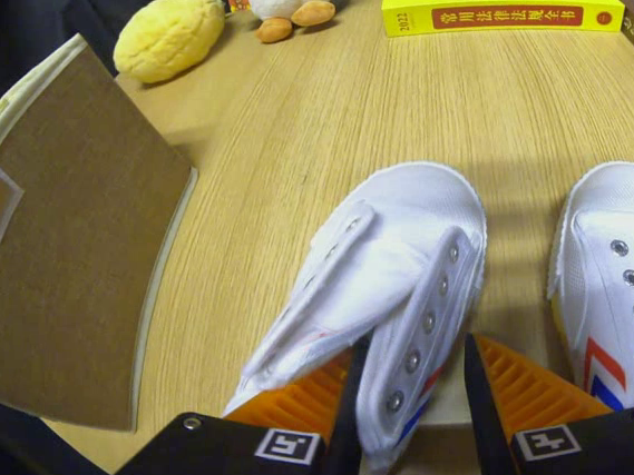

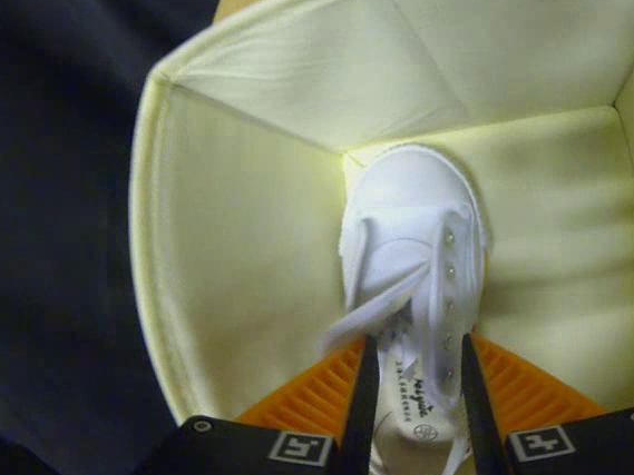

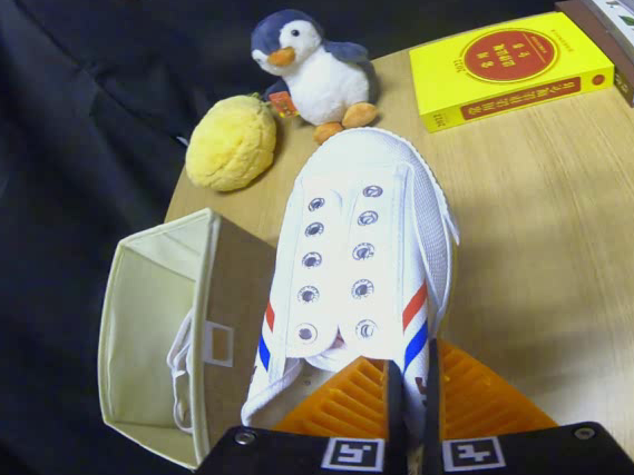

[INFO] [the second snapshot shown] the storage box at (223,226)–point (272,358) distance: 7.2 centimeters
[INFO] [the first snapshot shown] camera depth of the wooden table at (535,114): 22.2 centimeters
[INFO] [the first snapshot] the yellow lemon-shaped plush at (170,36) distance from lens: 37.5 centimeters
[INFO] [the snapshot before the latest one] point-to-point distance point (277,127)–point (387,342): 12.8 centimeters
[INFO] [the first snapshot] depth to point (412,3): 28.7 centimeters
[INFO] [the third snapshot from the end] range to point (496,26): 27.9 centimeters
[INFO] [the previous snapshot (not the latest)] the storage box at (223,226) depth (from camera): 14.9 centimeters
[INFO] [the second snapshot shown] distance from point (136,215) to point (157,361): 6.1 centimeters
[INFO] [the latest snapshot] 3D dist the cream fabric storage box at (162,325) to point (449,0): 74.6 centimeters
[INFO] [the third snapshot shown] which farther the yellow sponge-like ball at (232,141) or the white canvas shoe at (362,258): the yellow sponge-like ball
